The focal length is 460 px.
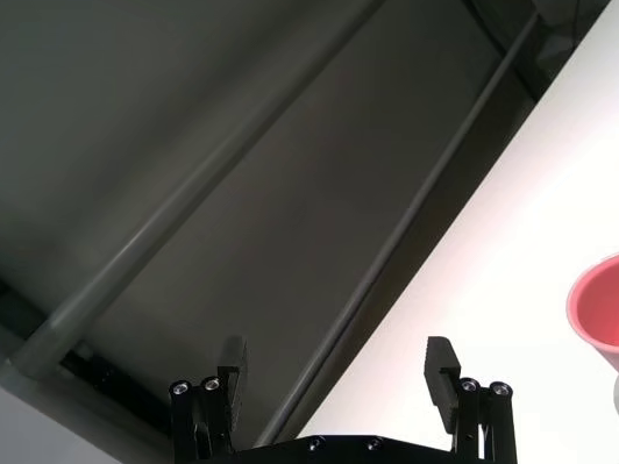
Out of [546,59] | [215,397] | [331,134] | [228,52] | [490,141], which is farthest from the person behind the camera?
[490,141]

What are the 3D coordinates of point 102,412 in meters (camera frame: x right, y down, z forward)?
(-0.290, 0.254, 0.642)

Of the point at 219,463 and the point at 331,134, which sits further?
the point at 331,134

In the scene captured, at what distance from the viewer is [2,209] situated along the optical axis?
0.710 metres

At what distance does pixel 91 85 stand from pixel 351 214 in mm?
575

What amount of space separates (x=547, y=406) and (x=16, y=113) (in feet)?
2.681

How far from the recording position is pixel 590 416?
0.283 meters

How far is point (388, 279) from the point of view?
1071 millimetres

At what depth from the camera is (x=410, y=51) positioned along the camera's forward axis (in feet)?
3.808

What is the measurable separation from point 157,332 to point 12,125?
41.3cm

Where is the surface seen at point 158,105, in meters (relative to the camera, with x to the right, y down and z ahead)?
(-0.277, -0.234, 0.838)

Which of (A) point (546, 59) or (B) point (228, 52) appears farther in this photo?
(A) point (546, 59)

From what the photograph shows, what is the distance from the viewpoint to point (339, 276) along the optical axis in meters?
1.004

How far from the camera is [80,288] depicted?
0.570 meters

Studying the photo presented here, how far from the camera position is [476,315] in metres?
0.415

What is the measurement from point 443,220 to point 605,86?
663 millimetres

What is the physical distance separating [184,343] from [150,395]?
109mm

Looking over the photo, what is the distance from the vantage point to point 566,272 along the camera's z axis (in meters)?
0.377

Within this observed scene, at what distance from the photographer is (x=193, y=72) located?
873mm

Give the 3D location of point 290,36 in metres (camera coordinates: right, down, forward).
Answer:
(-0.042, -0.428, 0.990)

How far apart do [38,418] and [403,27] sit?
3.689 ft

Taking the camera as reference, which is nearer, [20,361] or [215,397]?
[215,397]

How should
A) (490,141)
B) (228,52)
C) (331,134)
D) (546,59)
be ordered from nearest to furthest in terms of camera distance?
(228,52)
(331,134)
(546,59)
(490,141)
